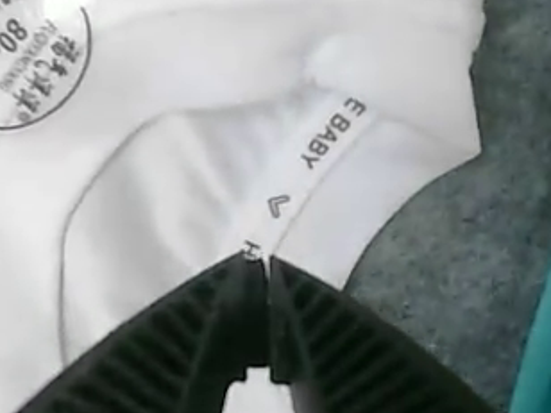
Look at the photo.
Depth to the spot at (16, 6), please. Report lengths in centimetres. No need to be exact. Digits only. 14
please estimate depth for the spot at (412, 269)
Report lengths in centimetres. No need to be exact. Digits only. 17
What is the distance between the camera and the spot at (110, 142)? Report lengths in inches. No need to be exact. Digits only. 6
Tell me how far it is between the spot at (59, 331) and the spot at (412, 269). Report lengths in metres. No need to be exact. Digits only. 0.07
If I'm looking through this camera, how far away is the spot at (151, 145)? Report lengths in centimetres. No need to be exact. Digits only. 15
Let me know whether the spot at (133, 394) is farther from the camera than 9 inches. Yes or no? no
